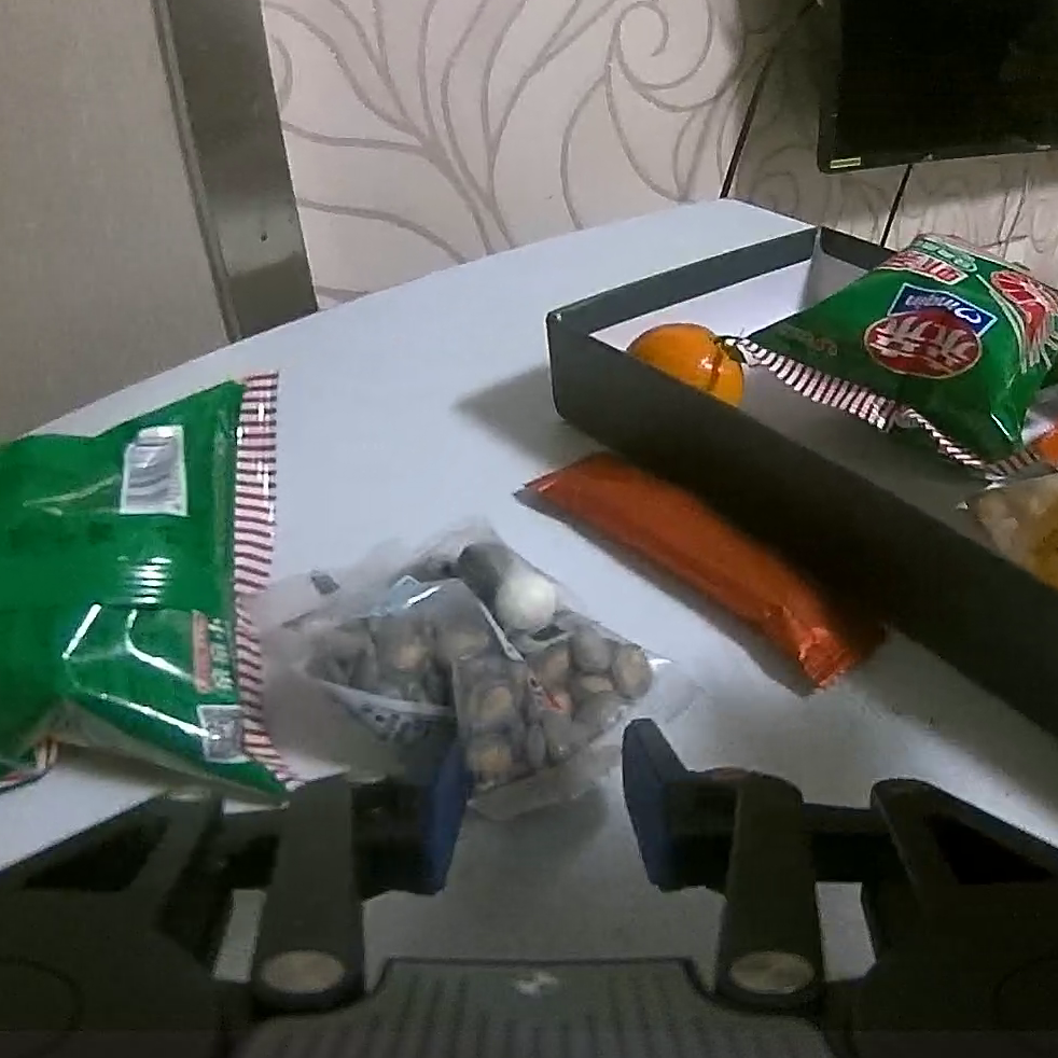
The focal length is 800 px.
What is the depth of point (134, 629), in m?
0.16
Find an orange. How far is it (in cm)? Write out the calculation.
Position in the image: (679, 349)
Edges: (645, 330), (742, 379)
Span in pixels = √((742 - 645)² + (379 - 330)²) = 109 px
Actual span ≈ 3.6 cm
Depth = focal length · actual span / span in pixels = 800 · 3.6 / 109 = 26.4 cm
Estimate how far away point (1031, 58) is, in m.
0.67
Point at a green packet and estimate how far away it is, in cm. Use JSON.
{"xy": [74, 582], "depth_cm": 15.9}
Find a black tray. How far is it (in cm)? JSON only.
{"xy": [859, 510], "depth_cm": 19.9}
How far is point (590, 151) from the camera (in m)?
0.57
